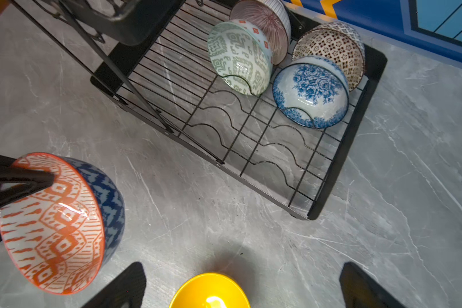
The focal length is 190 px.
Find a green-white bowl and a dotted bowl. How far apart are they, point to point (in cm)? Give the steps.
Green-white bowl: pixel (239, 58), depth: about 35.5 cm
Dotted bowl: pixel (331, 46), depth: about 28.0 cm
Difference in the image plane: about 13.8 cm
Depth difference = 35.5 - 28.0 = 7.5 cm
Distance = sqrt(difference in the image plane^2 + depth difference^2) = sqrt(13.8^2 + 7.5^2) = 15.7 cm
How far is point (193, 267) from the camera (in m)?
0.309
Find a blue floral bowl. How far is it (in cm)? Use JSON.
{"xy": [310, 91], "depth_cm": 33.4}
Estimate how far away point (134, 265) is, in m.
0.085
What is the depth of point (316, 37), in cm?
28.5
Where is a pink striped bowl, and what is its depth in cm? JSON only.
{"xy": [263, 16], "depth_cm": 29.6}
